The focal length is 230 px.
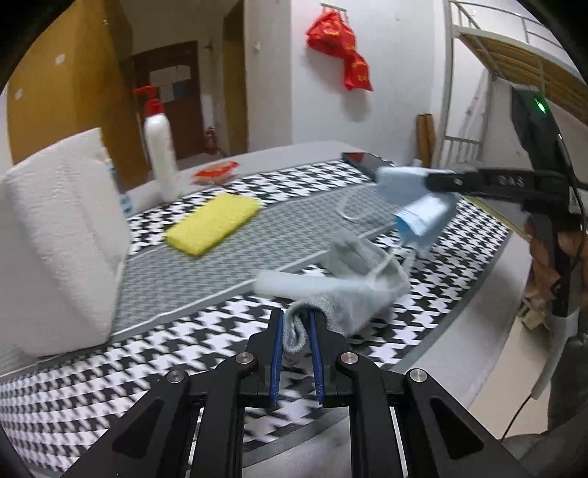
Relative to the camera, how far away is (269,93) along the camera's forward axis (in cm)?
129.8

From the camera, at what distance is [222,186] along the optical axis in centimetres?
35.0

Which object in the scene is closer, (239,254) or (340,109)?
(239,254)

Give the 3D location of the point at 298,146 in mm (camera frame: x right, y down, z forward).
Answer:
(8, -283, 539)

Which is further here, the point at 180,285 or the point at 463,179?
the point at 180,285

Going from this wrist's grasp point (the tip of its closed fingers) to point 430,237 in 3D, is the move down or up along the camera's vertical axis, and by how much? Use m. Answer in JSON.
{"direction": "up", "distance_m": 0.051}

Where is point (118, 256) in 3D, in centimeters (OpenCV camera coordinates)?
(-19.6, 0.1, 19.4)

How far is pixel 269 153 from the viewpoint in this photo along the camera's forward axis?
0.494 m

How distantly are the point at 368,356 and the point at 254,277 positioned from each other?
0.117 m

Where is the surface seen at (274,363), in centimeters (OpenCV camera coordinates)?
(-0.8, 4.0, 7.7)

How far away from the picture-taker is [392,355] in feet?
0.458

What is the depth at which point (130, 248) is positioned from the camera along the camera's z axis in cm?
23.5

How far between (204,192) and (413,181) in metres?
0.305

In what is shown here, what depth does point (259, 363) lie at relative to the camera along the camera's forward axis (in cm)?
7.6

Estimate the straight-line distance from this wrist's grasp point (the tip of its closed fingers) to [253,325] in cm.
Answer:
4.8

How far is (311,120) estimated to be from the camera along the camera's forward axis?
1.246 meters

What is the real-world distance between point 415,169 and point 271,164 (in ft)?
0.988

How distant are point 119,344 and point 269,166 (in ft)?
1.275

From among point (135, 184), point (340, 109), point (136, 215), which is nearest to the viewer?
point (136, 215)

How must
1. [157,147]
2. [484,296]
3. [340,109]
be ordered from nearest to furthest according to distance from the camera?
[484,296] → [157,147] → [340,109]

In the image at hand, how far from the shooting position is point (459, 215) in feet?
0.950

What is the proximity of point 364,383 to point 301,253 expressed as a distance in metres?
0.168

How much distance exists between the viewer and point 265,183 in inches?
13.91

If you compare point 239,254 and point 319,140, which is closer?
point 239,254

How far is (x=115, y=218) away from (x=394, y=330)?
0.305 m

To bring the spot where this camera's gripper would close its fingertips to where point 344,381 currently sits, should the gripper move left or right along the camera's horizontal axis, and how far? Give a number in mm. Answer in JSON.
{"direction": "right", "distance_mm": 17}

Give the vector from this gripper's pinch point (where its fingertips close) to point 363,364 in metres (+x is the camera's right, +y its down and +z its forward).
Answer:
(0.024, 0.003, -0.060)
